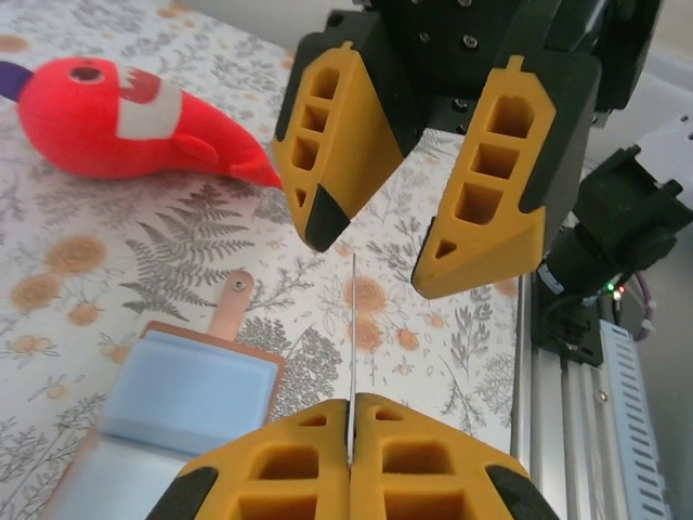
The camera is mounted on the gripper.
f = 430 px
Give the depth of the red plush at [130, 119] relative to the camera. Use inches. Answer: ~13.1 in
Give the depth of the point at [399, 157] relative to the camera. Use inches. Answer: ~7.0 in
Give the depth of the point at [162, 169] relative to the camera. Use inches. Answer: ~16.5 in
